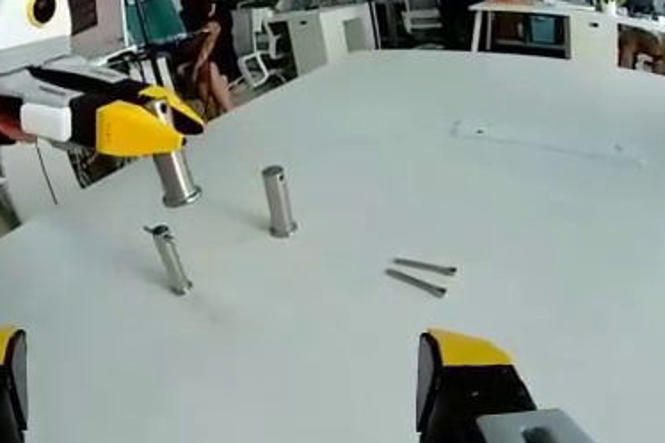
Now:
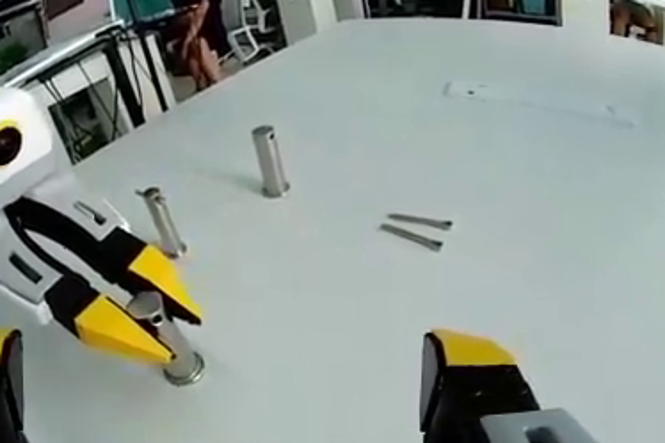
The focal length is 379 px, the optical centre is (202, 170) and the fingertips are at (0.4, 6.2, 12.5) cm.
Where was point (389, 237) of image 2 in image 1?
[394, 283]
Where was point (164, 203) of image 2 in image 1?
[172, 241]
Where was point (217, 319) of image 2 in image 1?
[222, 355]
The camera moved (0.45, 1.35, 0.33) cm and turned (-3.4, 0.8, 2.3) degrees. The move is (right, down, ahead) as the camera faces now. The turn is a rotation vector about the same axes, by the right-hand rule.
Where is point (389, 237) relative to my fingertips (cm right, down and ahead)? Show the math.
Same point in image 1: (394, 283)
Lens distortion: too large to triangulate
Depth ~ 25.2 cm
Right of the camera ~ 13.7 cm
Down from the camera ~ 5.0 cm
From the fingertips = (right, down, depth) - fingertips = (13.7, 5.0, 25.2) - (0.4, 6.2, 12.5) = (13.3, -1.2, 12.7) cm
Between the fingers? no
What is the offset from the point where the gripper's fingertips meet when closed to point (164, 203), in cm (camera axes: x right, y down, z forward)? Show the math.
Same point in image 1: (172, 241)
Lens distortion: too large to triangulate
Depth ~ 28.5 cm
Right of the camera = (x - centre x) * depth / focal length = (164 - 202) * 28.5 / 379 = -2.9 cm
Down from the camera = (y - centre y) * depth / focal length = (203 - 170) * 28.5 / 379 = 2.5 cm
From the fingertips = (right, down, depth) - fingertips = (-2.9, 2.5, 28.5) - (0.4, 6.2, 12.5) = (-3.3, -3.7, 16.0) cm
Between the fingers? no
